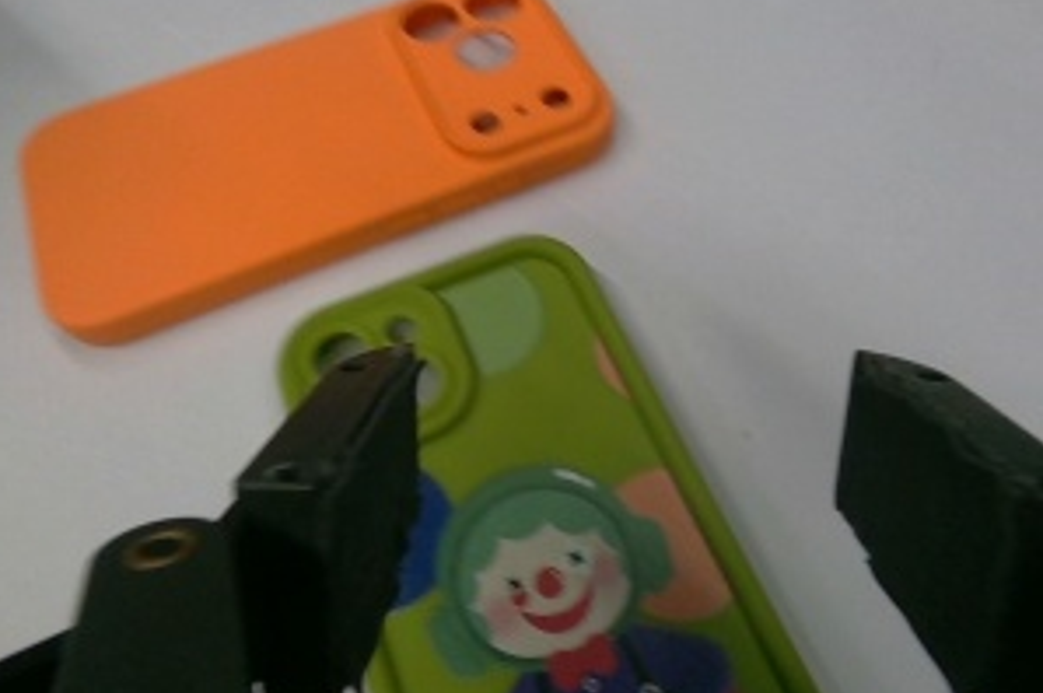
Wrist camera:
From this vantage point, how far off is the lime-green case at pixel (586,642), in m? 0.142 m.
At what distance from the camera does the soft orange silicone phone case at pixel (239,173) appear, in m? That's 0.200 m.
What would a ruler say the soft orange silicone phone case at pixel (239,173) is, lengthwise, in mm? Probably 151 mm.
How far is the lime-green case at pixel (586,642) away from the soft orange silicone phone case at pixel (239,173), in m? That's roughly 0.146 m.
